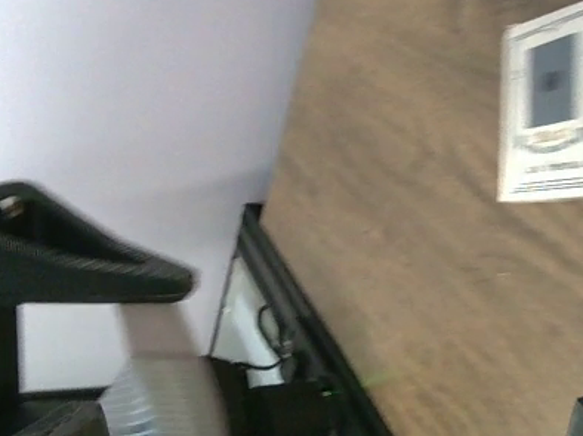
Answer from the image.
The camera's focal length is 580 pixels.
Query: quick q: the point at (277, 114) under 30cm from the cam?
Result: no
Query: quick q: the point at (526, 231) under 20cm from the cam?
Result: no
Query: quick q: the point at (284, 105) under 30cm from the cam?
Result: no
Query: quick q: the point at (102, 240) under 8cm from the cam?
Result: no
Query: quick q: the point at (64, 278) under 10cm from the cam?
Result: no
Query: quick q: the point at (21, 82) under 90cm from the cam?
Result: yes
